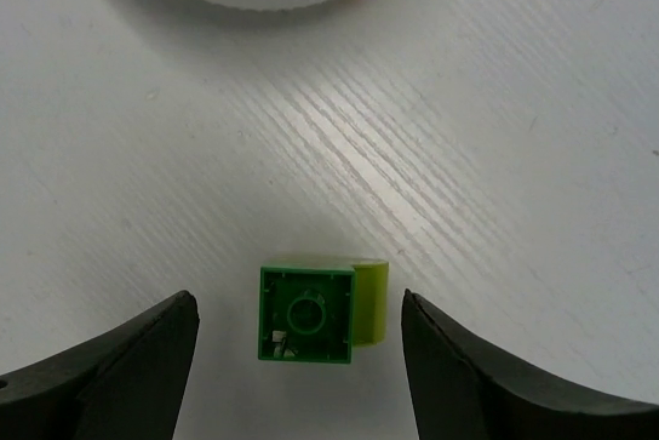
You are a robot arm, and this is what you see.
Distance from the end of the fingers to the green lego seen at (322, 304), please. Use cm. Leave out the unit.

1.2

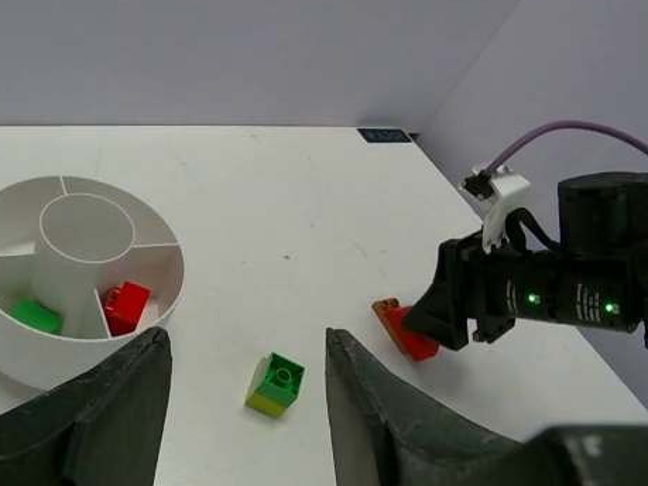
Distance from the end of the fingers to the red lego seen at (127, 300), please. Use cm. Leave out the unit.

24.5

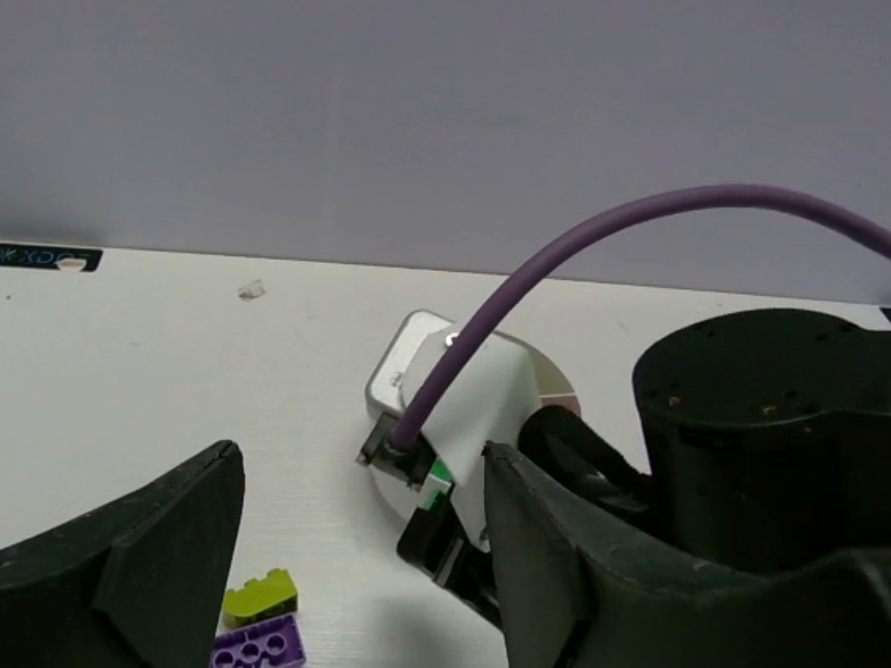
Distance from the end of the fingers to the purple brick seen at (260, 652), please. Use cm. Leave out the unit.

28.3

